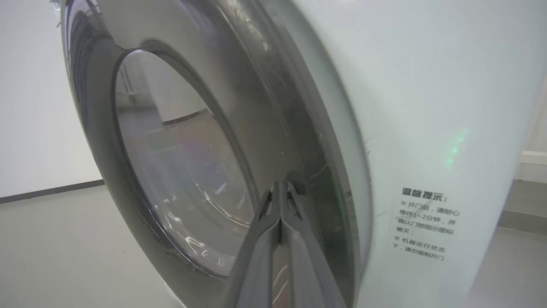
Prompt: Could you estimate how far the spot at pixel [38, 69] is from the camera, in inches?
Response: around 34.1 inches

